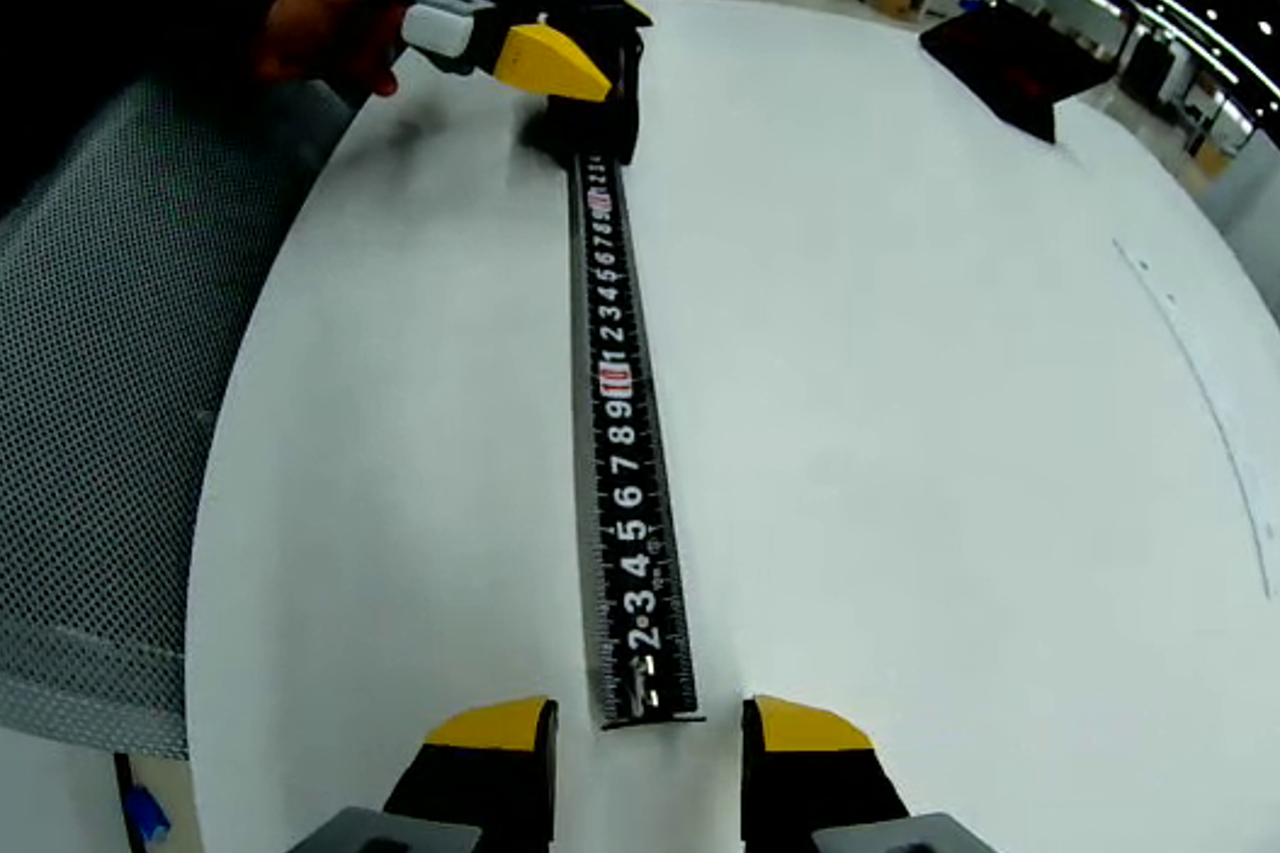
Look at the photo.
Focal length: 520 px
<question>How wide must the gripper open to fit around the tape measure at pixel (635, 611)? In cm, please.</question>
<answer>2.5cm</answer>
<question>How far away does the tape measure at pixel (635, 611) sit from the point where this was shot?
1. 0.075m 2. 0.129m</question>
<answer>2</answer>
